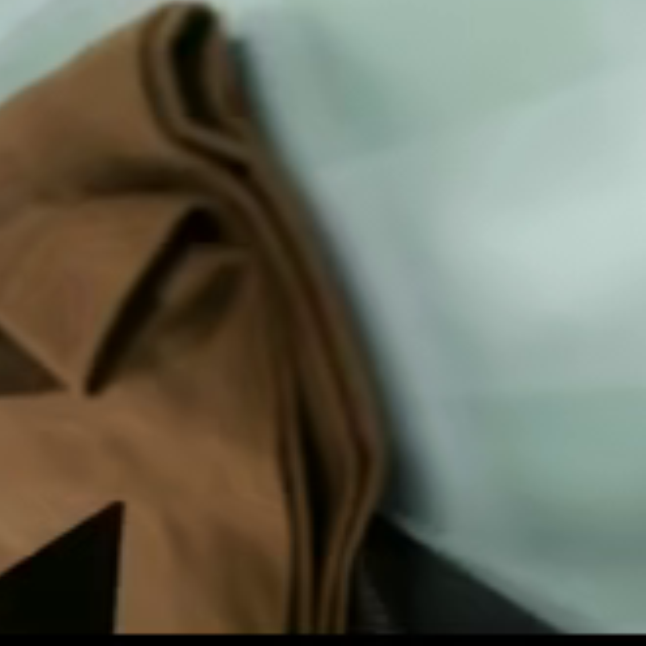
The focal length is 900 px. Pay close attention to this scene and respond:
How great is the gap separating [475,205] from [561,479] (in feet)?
0.150

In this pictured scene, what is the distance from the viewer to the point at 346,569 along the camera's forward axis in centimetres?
17.1

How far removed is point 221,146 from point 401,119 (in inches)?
1.30

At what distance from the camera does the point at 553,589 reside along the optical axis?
0.159 metres

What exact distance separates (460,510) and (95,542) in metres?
0.068

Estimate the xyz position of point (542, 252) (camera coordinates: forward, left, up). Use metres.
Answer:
(0.134, -0.031, 0.010)

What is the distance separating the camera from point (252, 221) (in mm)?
157

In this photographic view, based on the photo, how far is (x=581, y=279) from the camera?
0.132 meters

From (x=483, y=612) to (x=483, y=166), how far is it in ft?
0.221

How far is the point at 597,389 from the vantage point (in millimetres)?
137

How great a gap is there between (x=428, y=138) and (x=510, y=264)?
2.3cm

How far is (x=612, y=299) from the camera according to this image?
0.130 m

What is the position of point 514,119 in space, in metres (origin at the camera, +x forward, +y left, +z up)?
(0.130, -0.026, 0.028)

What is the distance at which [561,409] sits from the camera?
142 mm

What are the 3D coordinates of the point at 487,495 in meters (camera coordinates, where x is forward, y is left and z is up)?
(0.157, -0.028, -0.030)

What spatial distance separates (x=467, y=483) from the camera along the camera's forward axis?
0.158 metres

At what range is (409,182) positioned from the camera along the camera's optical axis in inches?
5.67
